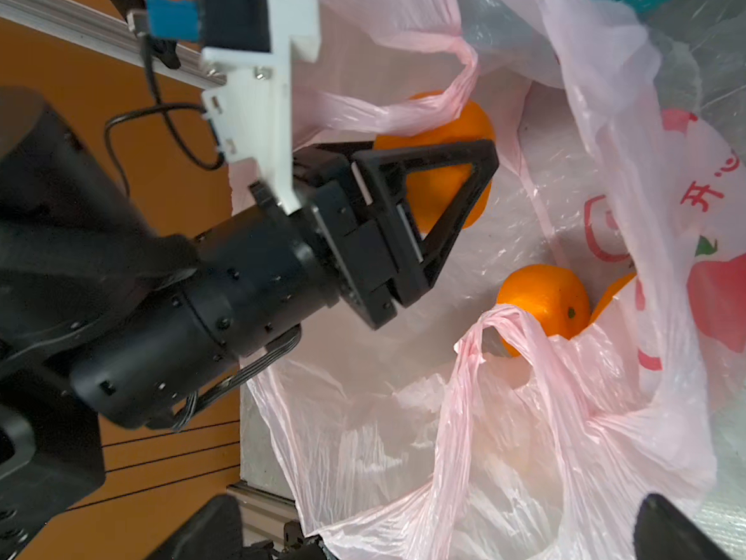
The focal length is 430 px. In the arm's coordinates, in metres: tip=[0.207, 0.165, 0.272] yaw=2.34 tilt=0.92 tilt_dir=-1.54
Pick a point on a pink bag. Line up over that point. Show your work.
Pink bag: at (500, 463)
Where the gripper would land: (629, 419)
Error right in the picture ≈ -0.067 m
Error up in the picture ≈ -0.031 m
Picture right, in the arm's axes = (cos(yaw), sin(yaw)) = (cos(2.34), sin(2.34)) = (-0.696, 0.718)
Picture up, in the arm's axes = (-sin(yaw), cos(yaw)) = (-0.718, -0.696)
Move = error right × picture right + error up × picture up = -0.067 × (-0.696, 0.718) + (-0.031) × (-0.718, -0.696) = (0.069, -0.027) m
Goal = tip + move = (0.207, 0.165) + (0.069, -0.027) = (0.276, 0.138) m
Distance to move = √(0.069² + (-0.027)²) = 0.074 m
Lined up before the move (within 0.02 m)? 0.074 ≥ 0.02, so no
